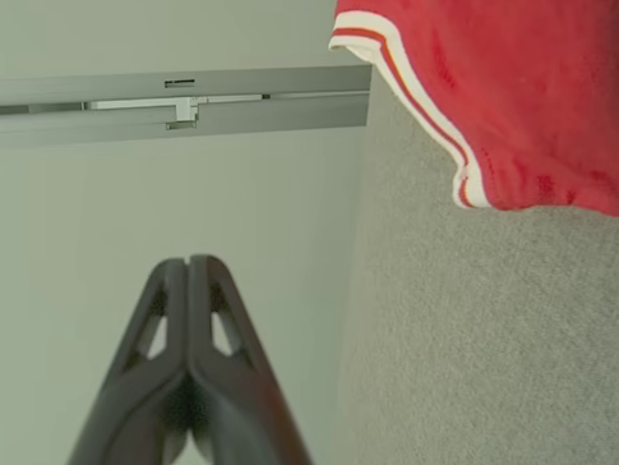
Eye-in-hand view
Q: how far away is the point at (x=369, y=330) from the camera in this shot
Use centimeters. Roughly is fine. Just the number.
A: 33
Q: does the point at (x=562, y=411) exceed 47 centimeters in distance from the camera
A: nope
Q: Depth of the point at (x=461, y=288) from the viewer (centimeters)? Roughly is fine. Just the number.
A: 24
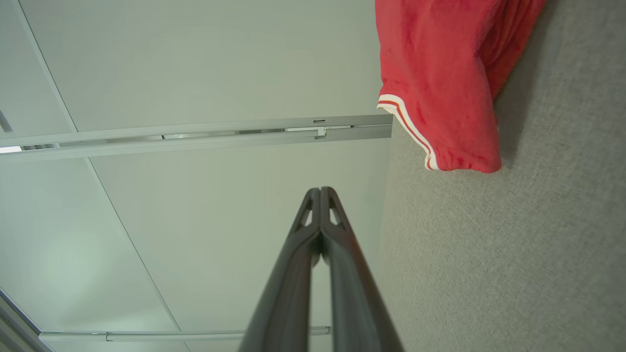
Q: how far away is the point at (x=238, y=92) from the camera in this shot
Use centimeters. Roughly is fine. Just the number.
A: 54
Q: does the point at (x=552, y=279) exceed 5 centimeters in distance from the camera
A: yep
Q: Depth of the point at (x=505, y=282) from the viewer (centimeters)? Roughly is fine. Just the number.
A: 14
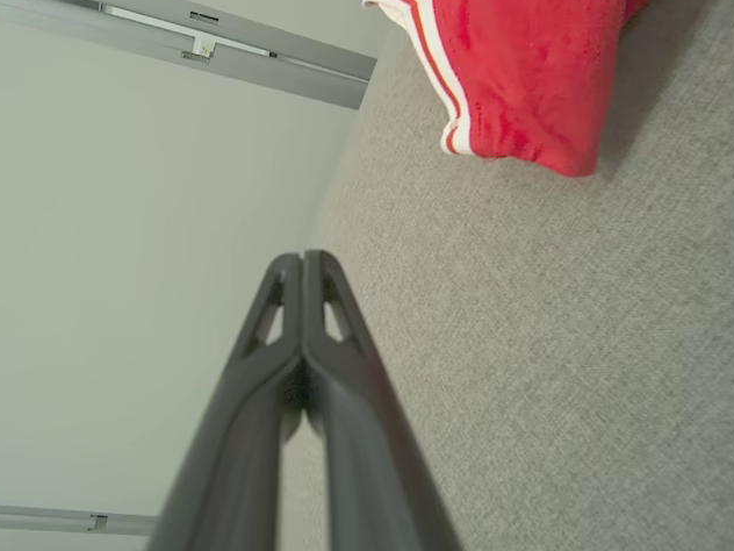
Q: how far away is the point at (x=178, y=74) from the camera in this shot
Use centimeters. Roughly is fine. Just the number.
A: 55
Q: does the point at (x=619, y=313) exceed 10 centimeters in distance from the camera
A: yep
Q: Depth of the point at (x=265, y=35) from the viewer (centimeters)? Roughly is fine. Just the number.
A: 56
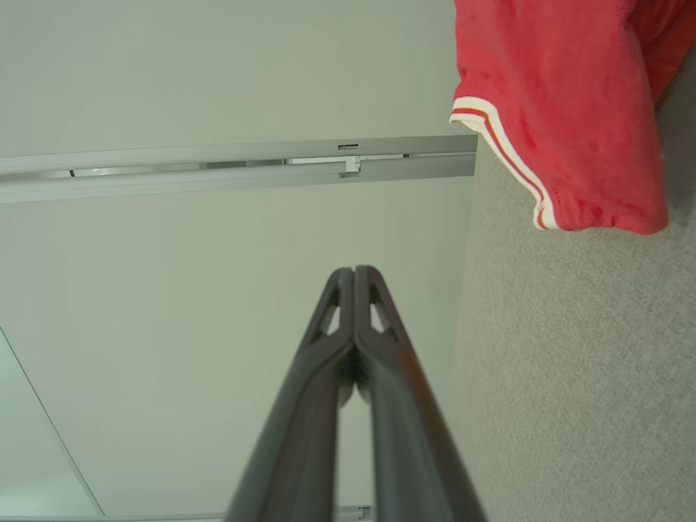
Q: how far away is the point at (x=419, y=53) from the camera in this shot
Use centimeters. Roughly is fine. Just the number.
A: 53
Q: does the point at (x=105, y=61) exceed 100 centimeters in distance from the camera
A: nope
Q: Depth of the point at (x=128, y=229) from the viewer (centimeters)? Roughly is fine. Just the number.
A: 60
